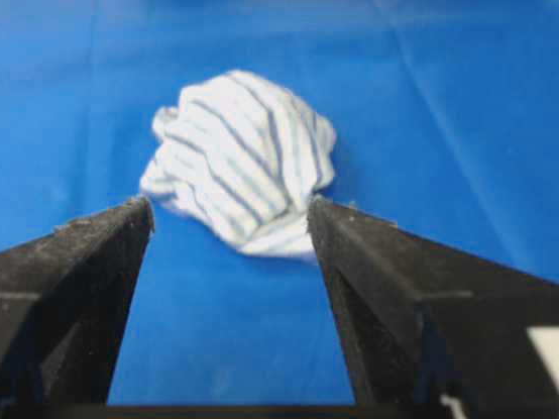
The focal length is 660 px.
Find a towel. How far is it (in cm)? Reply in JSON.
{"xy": [239, 164], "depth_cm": 39.8}
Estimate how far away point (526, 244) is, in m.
0.42
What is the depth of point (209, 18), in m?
0.64
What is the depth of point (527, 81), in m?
0.55
